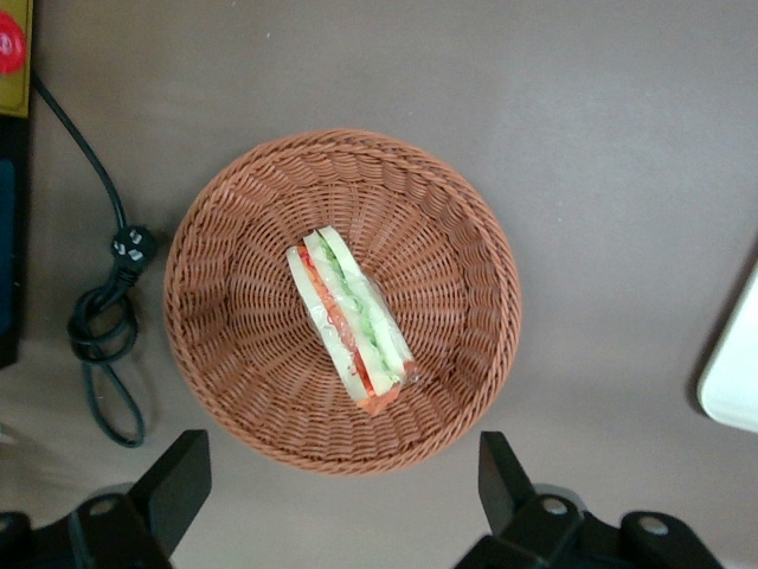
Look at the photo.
To place the cream tray @ (734, 375) at the horizontal centre of the image, should we move it left or right?
=> left
Which object is more distant from the gripper's fingertips, the sandwich or the round reddish-brown basket @ (236, 236)?
=> round reddish-brown basket
Against the round reddish-brown basket @ (236, 236), is the cream tray @ (734, 375) down or up in the picture?
=> down
